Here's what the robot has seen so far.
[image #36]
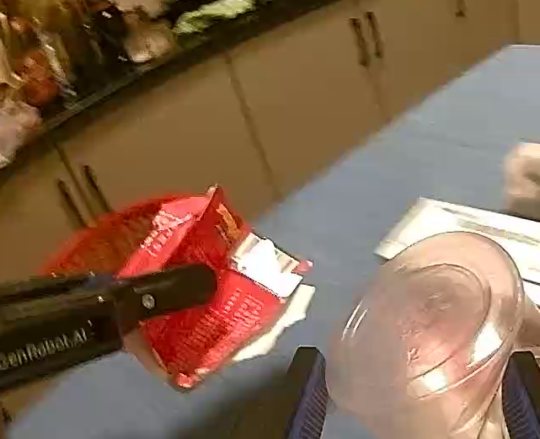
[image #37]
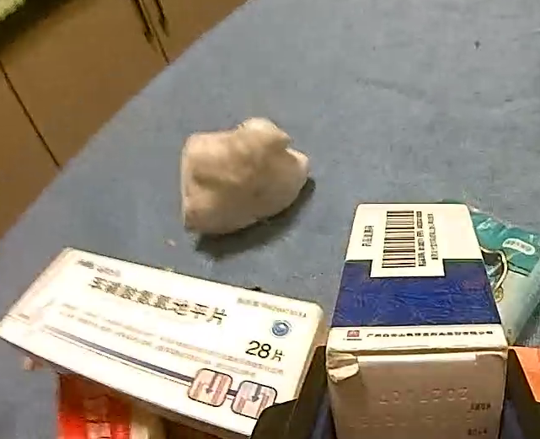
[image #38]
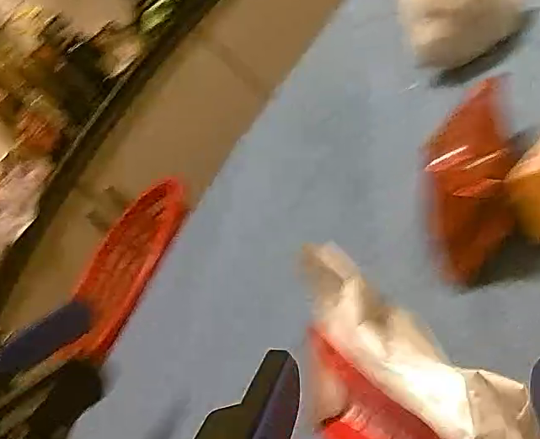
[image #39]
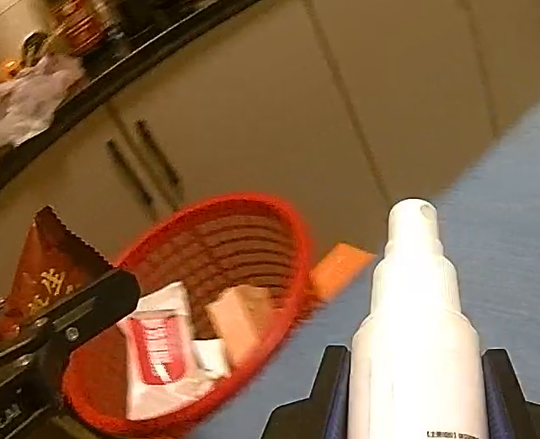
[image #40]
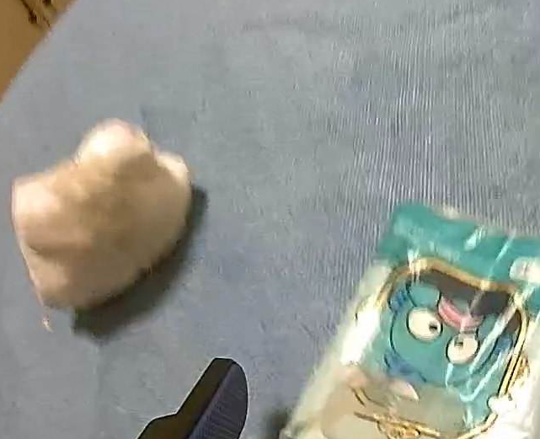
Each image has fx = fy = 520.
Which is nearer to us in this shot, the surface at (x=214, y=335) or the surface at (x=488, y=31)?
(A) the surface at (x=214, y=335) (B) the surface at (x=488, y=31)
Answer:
(A)
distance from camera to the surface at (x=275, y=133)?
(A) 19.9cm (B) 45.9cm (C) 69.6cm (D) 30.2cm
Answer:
(A)
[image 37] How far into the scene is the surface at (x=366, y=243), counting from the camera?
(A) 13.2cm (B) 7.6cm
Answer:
(A)
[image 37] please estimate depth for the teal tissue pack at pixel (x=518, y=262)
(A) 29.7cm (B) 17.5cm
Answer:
(B)
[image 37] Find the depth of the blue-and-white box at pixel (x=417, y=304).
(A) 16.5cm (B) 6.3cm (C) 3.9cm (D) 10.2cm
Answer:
(D)
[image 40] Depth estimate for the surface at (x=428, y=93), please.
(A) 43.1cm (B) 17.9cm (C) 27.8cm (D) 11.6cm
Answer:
(B)
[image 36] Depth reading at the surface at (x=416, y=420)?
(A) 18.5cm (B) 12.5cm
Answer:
(B)
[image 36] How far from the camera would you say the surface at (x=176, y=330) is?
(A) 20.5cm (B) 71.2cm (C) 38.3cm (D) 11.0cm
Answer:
(A)
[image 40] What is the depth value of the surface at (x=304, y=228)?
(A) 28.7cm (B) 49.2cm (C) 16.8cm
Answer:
(C)
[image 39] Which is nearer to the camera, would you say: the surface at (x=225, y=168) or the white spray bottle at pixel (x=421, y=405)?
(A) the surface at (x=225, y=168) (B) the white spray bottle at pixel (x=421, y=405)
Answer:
(B)
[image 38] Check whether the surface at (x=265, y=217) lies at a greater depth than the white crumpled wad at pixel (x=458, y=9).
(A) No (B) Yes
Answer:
(B)
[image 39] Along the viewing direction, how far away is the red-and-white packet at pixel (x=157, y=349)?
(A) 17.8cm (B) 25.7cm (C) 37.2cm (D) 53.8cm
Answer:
(C)
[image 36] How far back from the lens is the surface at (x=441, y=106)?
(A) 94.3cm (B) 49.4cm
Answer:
(B)
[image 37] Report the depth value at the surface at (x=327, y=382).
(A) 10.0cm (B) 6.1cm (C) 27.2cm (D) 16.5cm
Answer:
(A)
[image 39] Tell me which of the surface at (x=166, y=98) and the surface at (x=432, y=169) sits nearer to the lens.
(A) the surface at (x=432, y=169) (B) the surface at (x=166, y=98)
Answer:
(B)
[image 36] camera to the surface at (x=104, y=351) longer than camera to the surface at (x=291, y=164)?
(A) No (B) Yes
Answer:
(A)
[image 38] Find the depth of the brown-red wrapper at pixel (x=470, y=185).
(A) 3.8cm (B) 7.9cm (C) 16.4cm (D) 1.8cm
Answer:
(C)
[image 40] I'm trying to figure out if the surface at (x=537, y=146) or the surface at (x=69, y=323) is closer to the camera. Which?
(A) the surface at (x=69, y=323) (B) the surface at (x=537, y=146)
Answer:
(B)
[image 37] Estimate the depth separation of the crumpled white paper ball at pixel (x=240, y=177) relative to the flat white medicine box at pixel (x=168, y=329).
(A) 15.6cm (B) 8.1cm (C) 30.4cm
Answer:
(B)
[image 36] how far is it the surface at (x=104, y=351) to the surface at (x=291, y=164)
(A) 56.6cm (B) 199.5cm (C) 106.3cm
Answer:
(C)
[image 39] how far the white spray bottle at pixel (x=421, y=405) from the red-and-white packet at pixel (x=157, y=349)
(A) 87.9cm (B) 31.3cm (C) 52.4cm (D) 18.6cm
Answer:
(B)
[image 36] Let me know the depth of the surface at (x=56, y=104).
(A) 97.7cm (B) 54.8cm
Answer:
(A)
